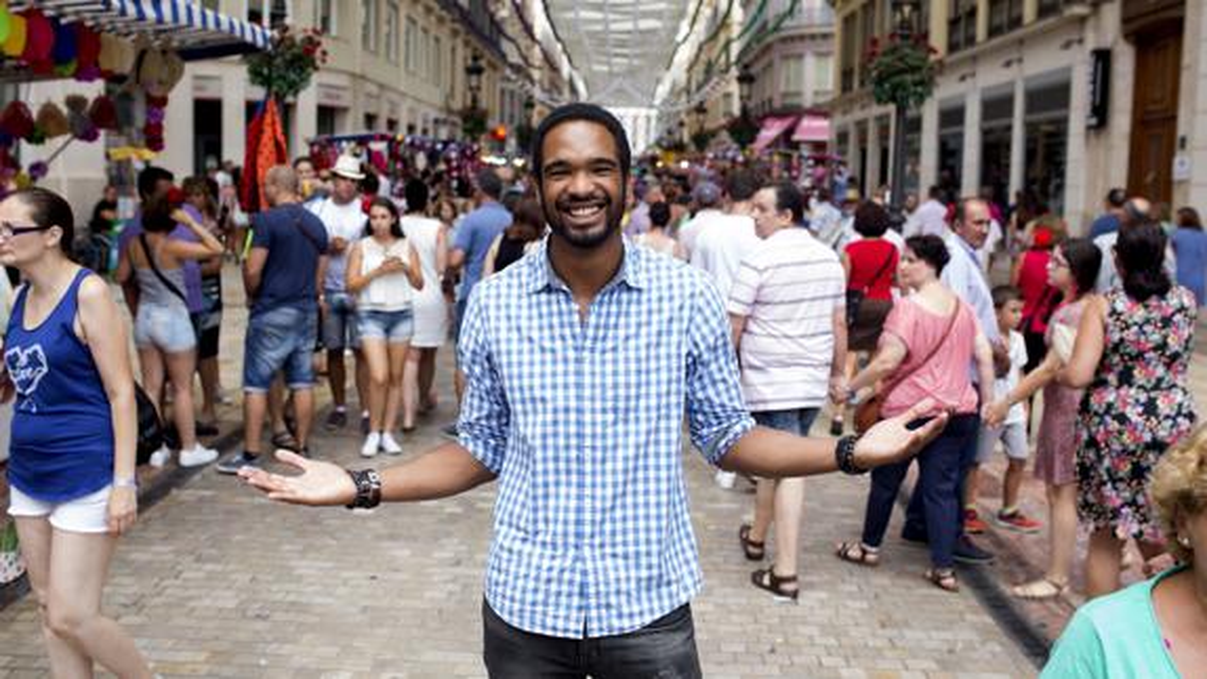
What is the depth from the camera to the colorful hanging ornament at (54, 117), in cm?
832.0
